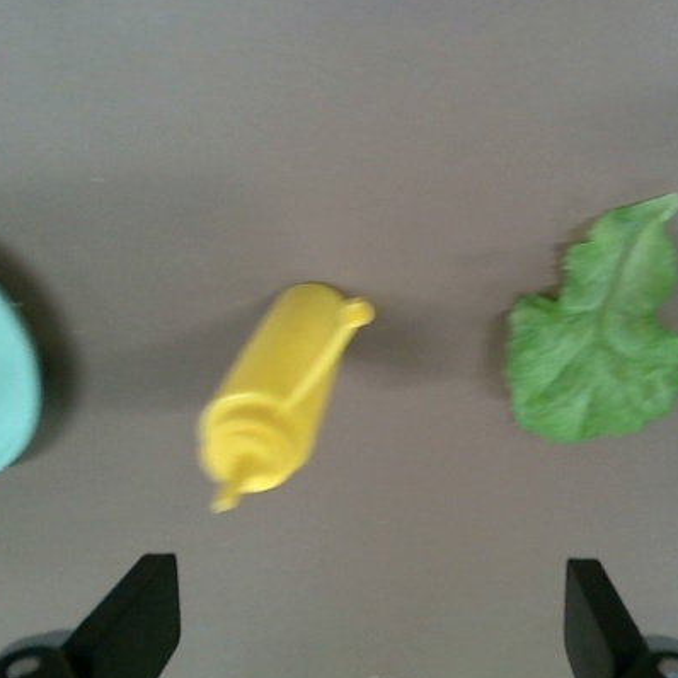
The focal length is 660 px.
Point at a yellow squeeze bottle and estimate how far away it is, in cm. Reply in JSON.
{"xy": [259, 423], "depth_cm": 27.6}
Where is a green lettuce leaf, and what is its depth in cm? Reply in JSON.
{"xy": [593, 368], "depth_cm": 41.1}
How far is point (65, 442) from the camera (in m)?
0.461
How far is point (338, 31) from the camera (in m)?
0.343
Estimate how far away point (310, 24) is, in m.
0.342
